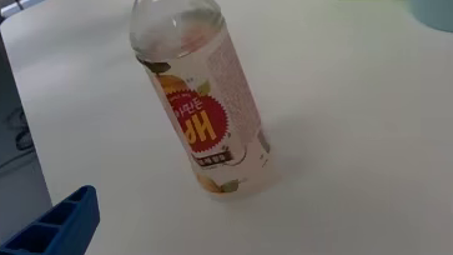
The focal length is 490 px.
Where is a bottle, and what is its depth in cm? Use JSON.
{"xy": [187, 50], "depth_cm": 32.3}
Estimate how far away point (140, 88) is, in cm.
57.6
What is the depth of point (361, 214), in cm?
34.9
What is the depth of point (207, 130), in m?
0.358
